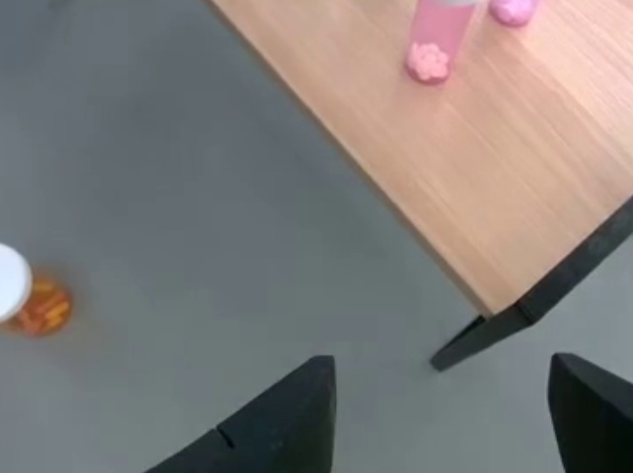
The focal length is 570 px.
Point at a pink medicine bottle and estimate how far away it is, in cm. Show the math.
Location: (446, 25)
Endpoints: (412, 22), (465, 34)
Size in pixels = √((465 − 412)² + (34 − 22)²) = 54 px
Physical size ≈ 2.4 cm
Depth = focal length × physical size ÷ size in pixels = 570 × 2.4 ÷ 54 = 25.3 cm
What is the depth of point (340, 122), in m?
0.27
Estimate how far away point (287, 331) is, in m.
0.39
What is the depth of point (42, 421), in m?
0.35
